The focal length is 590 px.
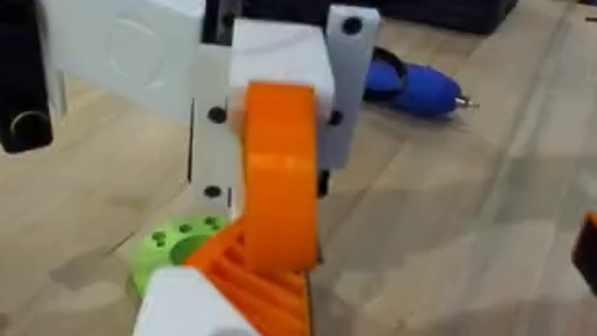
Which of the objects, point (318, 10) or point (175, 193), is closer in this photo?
point (318, 10)

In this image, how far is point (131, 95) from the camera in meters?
0.276

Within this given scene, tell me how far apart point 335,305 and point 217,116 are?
19.3 centimetres

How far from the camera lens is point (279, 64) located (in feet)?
0.604

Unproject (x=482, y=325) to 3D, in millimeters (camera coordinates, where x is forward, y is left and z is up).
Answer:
(371, -117, -100)

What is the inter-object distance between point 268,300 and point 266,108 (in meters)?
0.053

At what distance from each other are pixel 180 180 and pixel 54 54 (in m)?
0.234

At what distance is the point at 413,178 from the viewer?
0.509m

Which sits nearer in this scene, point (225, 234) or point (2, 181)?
point (225, 234)

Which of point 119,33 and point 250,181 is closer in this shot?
point 250,181

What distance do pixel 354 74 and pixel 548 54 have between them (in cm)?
58.3

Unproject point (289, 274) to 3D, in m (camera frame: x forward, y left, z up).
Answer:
(0.155, 0.002, -0.028)

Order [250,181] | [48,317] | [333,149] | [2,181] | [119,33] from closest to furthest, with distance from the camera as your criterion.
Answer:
[250,181] < [333,149] < [119,33] < [48,317] < [2,181]

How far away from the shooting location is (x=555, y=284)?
0.401 meters

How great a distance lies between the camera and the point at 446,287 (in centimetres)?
39.9

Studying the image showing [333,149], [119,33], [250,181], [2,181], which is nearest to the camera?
[250,181]

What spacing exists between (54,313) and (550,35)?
2.233ft

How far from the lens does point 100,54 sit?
27.3 centimetres

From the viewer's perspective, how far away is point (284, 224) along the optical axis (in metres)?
0.152

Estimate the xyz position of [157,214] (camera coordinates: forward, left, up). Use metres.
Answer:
(0.471, 0.112, -0.037)

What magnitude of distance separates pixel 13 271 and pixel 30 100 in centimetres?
17.8

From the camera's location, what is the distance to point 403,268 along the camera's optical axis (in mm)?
415

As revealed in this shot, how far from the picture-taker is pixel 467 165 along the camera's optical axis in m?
0.525
